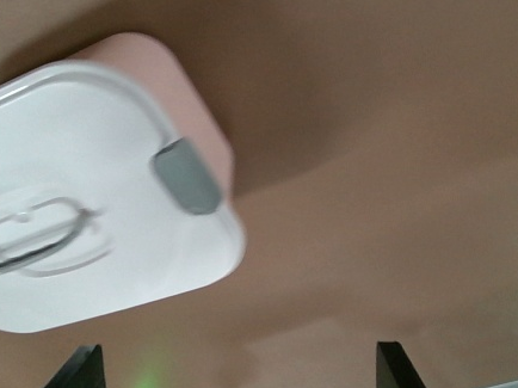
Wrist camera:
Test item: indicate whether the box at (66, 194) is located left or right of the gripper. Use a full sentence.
In this image, the box at (66, 194) sits on the gripper's left.
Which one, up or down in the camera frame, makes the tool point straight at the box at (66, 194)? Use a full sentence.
For the fingers to point right at the box at (66, 194), the wrist-cam view says move up.
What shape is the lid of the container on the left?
The lid appears to be rectangular with rounded corners.
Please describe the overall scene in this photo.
A container with a white lid, a pink body and a grey clasp rests on a plain brownish surface, partly cut off by the left edge of the view. Two dark gripper tips are visible along the bottom of the image. The picture is slightly blurred, and soft shadows fall across the surface.
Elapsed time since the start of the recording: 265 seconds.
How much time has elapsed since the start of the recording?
265 seconds.
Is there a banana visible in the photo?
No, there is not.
